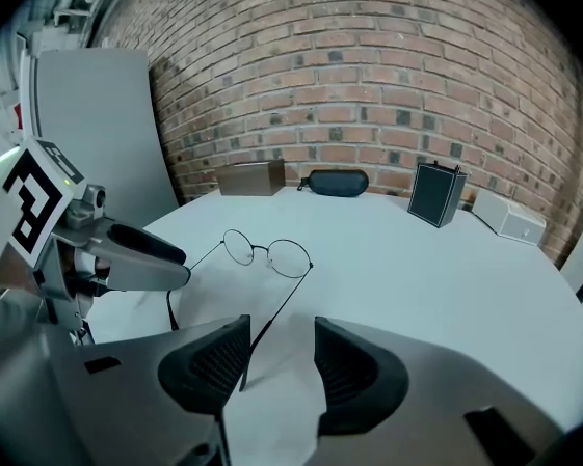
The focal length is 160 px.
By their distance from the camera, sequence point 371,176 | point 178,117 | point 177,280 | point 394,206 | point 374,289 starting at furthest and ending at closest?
point 178,117, point 371,176, point 394,206, point 374,289, point 177,280

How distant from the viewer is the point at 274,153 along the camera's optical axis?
0.51m

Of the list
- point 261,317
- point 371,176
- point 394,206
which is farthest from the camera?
point 371,176

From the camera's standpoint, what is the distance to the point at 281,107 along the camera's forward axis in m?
0.42

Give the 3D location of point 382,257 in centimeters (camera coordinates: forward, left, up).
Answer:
(21.4, -13.5, -3.5)

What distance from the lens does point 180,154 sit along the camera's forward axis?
61.6cm

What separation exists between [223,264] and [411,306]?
0.826ft

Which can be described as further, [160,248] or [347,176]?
[347,176]

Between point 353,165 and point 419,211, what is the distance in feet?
0.77

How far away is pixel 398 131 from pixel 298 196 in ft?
1.14

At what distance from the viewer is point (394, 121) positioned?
350mm

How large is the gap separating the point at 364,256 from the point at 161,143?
3.332 ft

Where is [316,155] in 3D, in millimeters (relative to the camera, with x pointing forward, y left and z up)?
(471, -81, 246)

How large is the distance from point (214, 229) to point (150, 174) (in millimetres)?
565

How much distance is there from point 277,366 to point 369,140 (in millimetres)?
536

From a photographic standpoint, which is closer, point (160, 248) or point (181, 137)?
point (160, 248)

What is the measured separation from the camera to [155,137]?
505mm

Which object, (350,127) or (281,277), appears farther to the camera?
(350,127)

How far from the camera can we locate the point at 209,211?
40.2 cm

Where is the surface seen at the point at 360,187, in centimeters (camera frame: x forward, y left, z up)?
(38.7, -17.8, 11.9)

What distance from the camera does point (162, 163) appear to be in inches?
22.56

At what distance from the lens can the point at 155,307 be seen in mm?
151

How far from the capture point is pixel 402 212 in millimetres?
340
